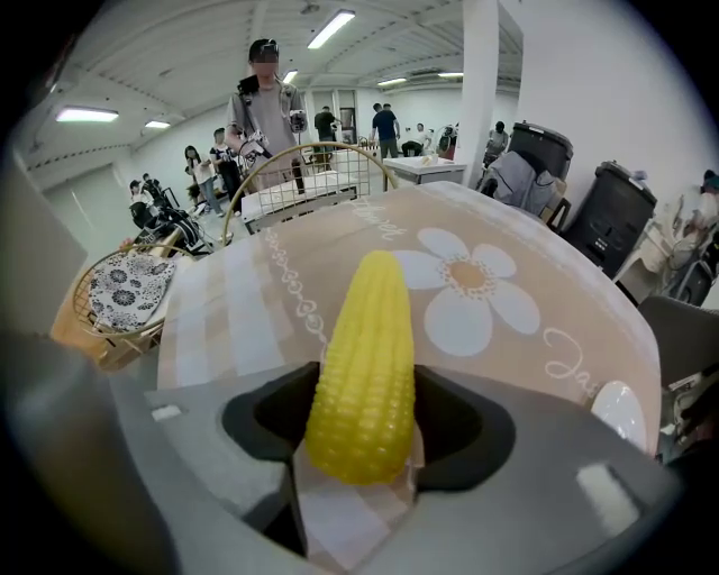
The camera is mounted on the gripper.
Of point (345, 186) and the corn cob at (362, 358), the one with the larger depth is point (345, 186).
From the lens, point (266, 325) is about 14.2 centimeters away.
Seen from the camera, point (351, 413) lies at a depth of 7.1 centimeters.
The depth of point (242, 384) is 10.5 centimeters.
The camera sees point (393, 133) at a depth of 297.9 centimeters.
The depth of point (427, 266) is 18.2 centimeters.
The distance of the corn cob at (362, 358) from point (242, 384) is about 10.2 centimeters.
